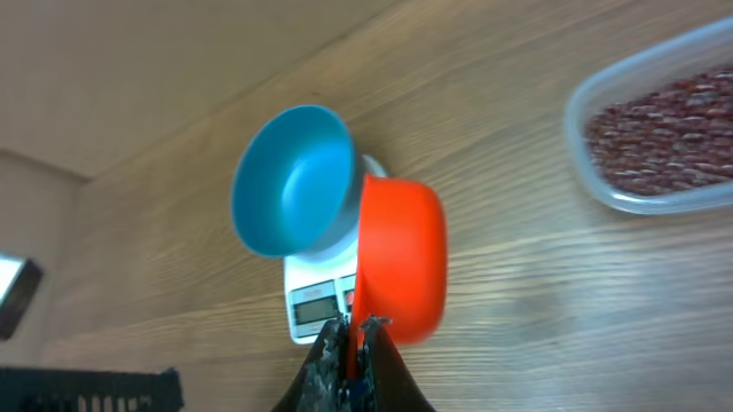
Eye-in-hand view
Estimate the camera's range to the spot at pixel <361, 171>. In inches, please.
Roughly 14.4 in.
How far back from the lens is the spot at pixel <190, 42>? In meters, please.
About 0.562 m from the camera.
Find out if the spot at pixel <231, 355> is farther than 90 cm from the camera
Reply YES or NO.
NO
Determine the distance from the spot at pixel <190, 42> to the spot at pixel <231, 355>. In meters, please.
It comes to 0.461 m.
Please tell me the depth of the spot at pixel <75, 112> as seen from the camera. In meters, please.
About 0.683 m from the camera.
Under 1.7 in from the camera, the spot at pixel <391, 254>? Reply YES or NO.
NO
